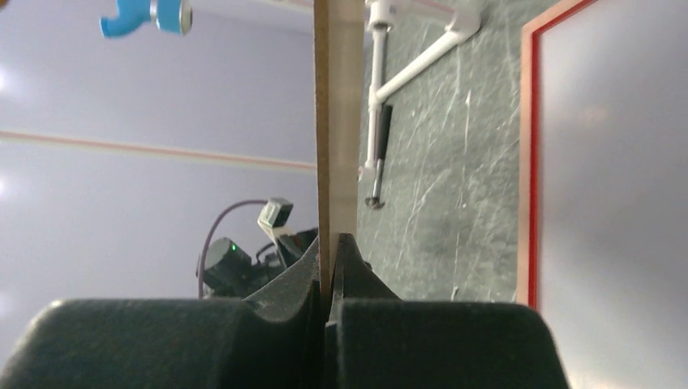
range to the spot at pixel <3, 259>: 0.81 meters
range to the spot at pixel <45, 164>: 0.82 meters
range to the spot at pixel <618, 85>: 0.32 meters
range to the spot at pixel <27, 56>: 0.80 meters
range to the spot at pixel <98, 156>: 0.84 meters
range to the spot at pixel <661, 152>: 0.28 meters
